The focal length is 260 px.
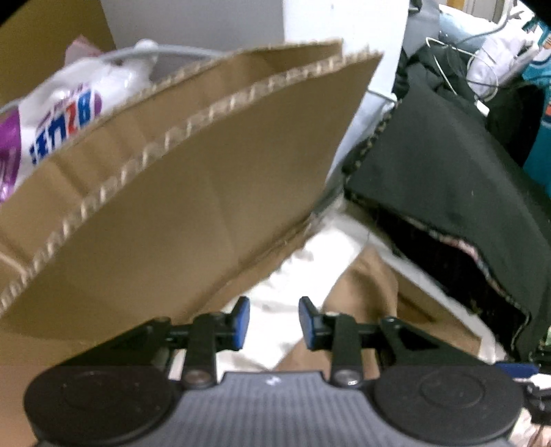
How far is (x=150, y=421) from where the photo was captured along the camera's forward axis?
0.04m

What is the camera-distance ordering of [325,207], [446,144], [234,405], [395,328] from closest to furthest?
[234,405], [395,328], [446,144], [325,207]

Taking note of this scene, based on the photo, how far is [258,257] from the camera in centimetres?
24.4

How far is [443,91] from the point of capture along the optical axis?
0.31 meters

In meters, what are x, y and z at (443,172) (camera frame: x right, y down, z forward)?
(0.142, -0.057, 0.179)

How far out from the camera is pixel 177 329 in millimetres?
83

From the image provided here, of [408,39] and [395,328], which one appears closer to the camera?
[395,328]

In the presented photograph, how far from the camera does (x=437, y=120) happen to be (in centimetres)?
20.6

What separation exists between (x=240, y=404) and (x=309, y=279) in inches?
7.01

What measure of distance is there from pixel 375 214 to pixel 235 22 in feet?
0.72

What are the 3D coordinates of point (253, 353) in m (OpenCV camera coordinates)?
(-0.020, 0.097, 0.200)

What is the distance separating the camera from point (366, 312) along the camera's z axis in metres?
0.20

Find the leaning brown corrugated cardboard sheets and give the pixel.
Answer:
(193, 206)

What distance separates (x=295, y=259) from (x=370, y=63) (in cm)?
17.3

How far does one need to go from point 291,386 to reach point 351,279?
6.86 inches

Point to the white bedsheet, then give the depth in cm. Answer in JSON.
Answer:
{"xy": [275, 319], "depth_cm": 21.1}

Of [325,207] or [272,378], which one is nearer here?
[272,378]

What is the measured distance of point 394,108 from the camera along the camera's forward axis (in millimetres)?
237

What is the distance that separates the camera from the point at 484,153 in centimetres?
19.3
